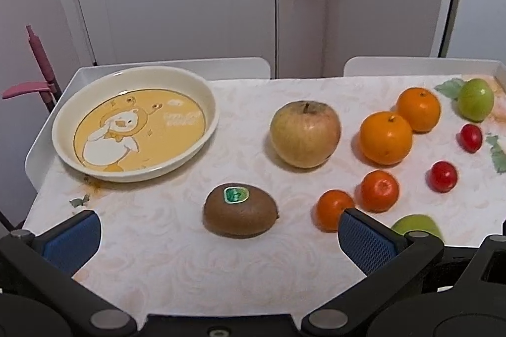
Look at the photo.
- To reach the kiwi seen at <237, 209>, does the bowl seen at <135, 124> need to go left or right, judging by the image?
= right
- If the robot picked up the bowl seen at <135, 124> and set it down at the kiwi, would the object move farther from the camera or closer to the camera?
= closer
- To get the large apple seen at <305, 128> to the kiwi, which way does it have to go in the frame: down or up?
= down
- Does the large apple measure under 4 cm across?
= No.
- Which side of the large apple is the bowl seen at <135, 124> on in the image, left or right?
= left
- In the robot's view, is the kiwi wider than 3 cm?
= Yes.
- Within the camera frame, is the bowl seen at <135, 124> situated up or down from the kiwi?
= up
